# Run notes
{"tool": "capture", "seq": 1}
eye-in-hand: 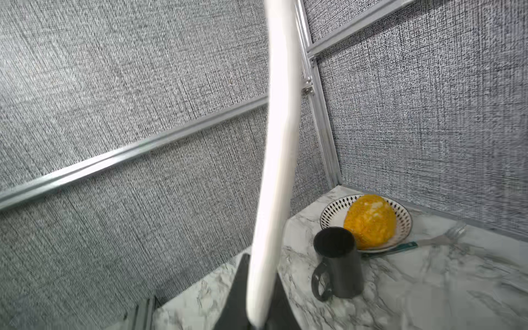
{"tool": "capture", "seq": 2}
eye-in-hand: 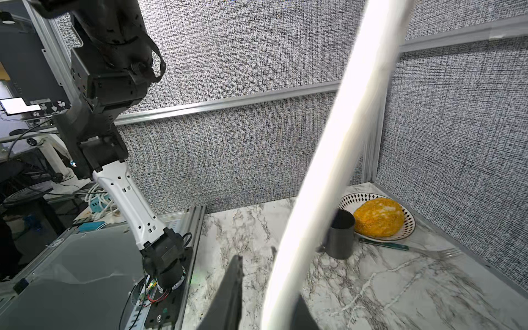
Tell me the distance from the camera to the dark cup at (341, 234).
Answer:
~463mm.
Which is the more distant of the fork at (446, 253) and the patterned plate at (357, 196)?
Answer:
The patterned plate.
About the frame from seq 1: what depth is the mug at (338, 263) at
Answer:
~337mm.
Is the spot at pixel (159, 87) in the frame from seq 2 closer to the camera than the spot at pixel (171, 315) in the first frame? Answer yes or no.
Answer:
No.
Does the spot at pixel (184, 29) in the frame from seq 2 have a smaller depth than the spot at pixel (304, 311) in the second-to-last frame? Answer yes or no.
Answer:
No.
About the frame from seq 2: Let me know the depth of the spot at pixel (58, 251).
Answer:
~660mm.
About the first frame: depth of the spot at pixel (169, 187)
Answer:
~533mm.
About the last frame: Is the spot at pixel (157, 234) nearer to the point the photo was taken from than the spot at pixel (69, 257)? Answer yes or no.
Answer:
Yes.
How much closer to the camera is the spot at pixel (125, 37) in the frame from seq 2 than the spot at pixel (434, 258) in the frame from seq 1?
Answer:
158mm.
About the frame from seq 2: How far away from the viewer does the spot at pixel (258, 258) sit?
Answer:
~532mm.
